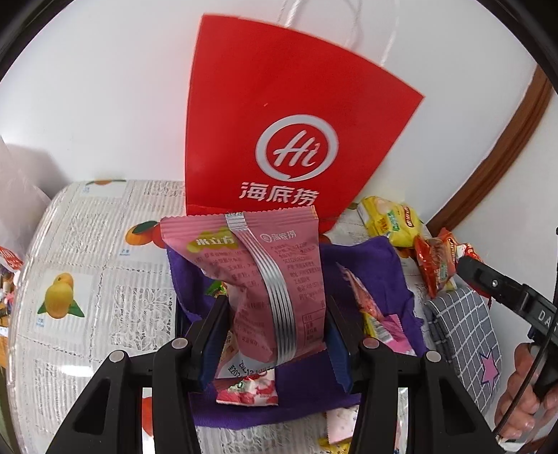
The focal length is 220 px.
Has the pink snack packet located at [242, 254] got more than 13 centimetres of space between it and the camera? No.
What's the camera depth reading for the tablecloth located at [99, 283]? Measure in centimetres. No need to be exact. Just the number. 20
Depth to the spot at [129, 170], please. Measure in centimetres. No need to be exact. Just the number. 31
